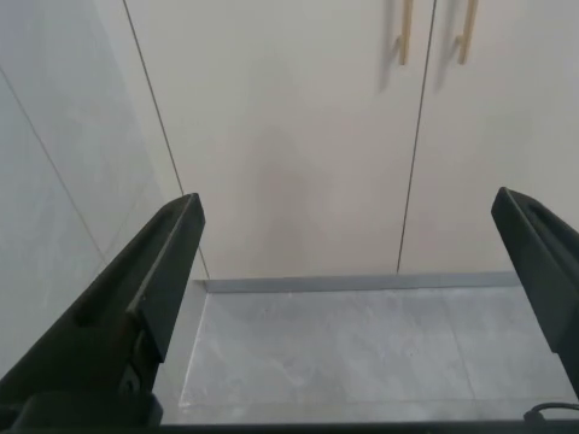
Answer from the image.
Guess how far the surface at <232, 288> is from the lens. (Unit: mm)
971 mm.

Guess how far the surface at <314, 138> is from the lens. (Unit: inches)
25.3 in.

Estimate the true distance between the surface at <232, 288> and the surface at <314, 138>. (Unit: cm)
48.3 cm.

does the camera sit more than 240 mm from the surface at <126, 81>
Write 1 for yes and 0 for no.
1

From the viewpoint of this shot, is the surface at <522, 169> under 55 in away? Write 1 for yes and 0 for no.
1

